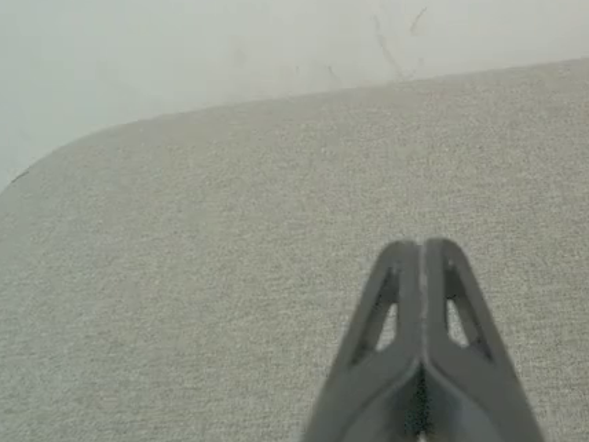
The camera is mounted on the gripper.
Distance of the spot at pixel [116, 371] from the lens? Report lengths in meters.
0.309 meters or so.
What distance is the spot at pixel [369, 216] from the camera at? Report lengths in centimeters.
Somewhere near 33.7 centimeters.
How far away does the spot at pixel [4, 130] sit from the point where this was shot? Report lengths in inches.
The camera is 29.4 inches from the spot at pixel [4, 130].
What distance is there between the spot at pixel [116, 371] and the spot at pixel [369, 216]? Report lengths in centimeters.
Roughly 13.2 centimeters in a straight line.
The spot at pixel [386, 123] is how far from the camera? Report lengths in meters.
Its depth is about 0.407 meters.
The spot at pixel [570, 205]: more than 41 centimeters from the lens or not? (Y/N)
N.
